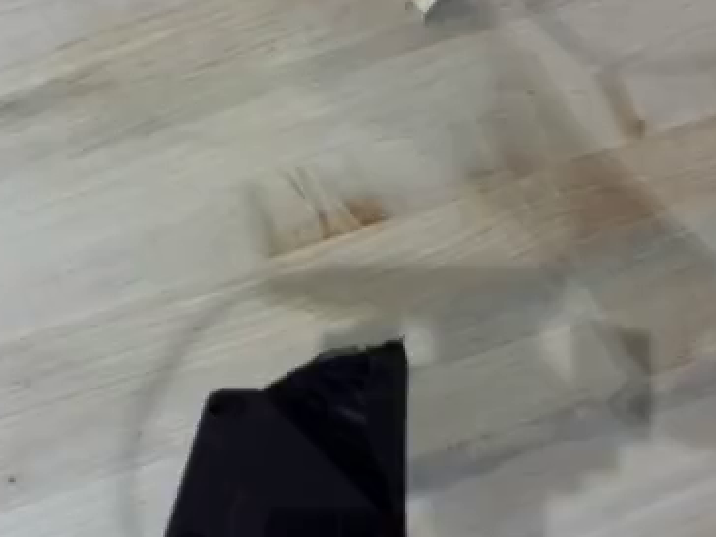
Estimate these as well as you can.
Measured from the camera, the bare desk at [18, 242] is 0.43 m away.
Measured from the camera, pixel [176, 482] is 0.42 m away.
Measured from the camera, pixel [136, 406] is 0.42 m away.
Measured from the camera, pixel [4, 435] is 0.42 m away.
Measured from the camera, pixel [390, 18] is 0.44 m away.
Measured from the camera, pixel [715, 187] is 0.42 m away.
